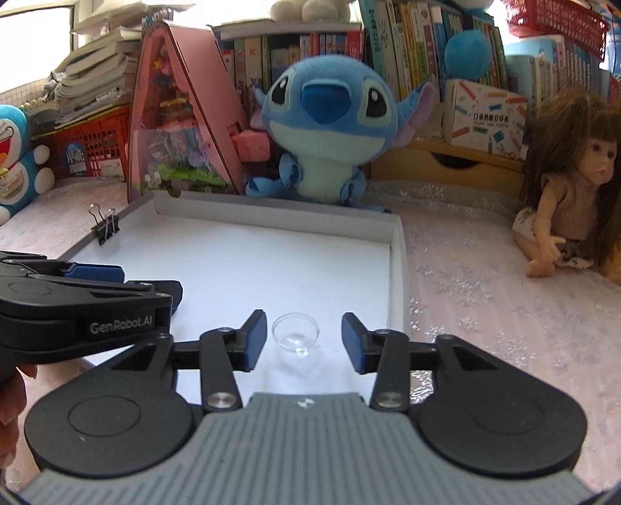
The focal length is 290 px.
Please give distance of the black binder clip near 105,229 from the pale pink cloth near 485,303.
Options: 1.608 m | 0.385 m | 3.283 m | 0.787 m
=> 0.385 m
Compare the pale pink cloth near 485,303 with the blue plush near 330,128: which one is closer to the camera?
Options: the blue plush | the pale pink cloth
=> the pale pink cloth
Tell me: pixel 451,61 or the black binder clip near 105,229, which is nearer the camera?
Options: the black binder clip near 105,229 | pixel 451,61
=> the black binder clip near 105,229
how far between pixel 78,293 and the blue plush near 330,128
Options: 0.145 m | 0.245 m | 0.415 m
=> 0.245 m
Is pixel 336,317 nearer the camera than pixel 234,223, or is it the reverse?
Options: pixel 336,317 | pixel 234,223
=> pixel 336,317
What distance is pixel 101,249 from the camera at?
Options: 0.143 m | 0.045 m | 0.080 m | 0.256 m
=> 0.256 m
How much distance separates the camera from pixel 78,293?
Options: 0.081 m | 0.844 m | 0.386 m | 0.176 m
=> 0.081 m
